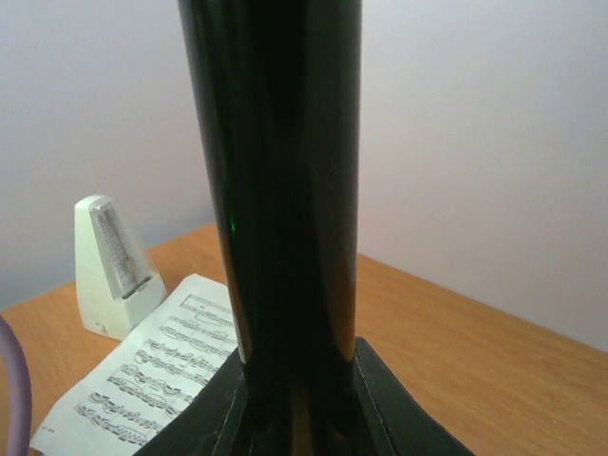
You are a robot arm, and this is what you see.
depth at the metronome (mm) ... 496
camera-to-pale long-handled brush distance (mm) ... Not in the image.
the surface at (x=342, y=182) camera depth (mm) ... 55
